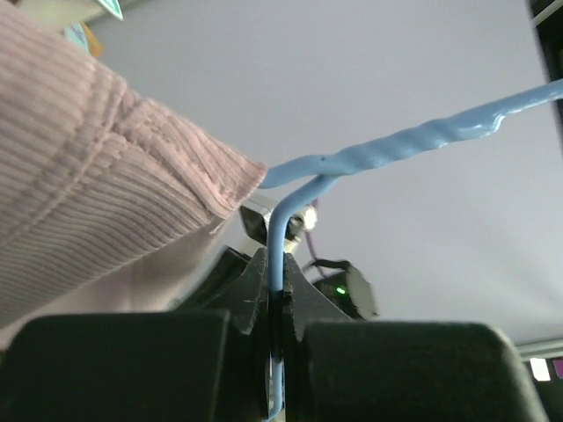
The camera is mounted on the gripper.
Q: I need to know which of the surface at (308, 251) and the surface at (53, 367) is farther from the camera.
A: The surface at (308, 251).
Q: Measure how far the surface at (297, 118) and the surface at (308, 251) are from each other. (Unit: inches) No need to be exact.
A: About 12 inches.
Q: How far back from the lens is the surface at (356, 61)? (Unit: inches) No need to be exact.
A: About 30 inches.
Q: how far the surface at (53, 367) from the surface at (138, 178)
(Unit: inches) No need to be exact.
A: About 3 inches.
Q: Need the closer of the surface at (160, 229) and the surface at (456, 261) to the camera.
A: The surface at (160, 229).
